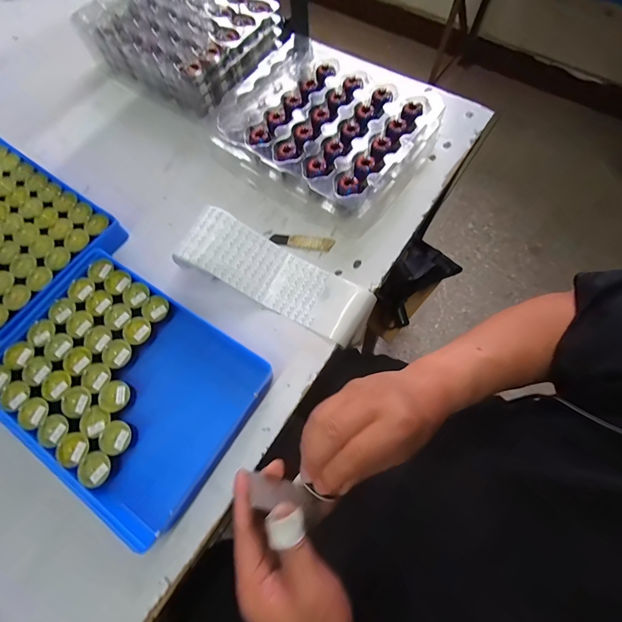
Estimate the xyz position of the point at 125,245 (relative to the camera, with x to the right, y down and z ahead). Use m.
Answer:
(-0.286, -0.101, 0.482)

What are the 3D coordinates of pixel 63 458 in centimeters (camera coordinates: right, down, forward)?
(-28.3, 16.9, 35.8)

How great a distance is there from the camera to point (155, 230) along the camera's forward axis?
1.640ft

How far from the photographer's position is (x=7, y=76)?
26.17 inches

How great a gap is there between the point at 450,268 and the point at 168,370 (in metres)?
0.669

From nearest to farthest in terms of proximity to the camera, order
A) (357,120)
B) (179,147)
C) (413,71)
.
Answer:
1. (357,120)
2. (179,147)
3. (413,71)

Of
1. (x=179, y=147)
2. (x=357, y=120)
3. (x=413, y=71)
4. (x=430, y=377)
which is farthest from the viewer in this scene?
(x=413, y=71)

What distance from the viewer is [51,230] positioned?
1.540 feet

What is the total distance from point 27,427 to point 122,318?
0.160m

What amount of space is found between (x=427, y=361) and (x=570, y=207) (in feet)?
5.062

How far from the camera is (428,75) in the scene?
1.769 m

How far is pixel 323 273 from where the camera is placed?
1.484 ft

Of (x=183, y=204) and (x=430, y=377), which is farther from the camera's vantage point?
(x=183, y=204)

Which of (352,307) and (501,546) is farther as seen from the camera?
(352,307)

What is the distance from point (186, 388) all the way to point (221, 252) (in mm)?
188

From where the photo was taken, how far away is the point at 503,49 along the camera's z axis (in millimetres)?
1525

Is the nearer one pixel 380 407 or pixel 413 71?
pixel 380 407

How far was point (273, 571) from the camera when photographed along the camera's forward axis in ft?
0.793

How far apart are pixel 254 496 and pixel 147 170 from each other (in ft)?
1.749

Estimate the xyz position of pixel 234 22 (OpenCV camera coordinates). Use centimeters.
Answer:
(-13.4, -50.5, 54.7)

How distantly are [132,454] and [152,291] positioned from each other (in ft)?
0.670

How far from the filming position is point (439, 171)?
507 mm

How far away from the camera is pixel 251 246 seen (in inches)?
17.53
